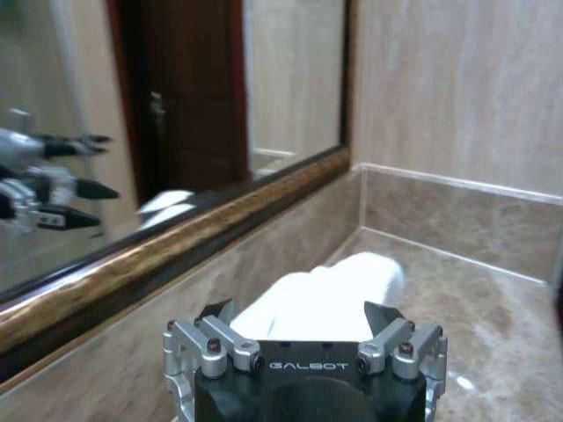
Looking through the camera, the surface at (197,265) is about 0.320 m away.
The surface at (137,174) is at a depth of 1.289 m.
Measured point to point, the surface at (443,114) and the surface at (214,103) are 0.763 m apart.
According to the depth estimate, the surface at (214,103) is 1.050 m from the camera.
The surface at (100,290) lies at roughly 0.225 m from the camera.
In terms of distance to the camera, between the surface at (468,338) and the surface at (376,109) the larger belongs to the surface at (376,109).
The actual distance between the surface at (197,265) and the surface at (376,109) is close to 0.509 m.
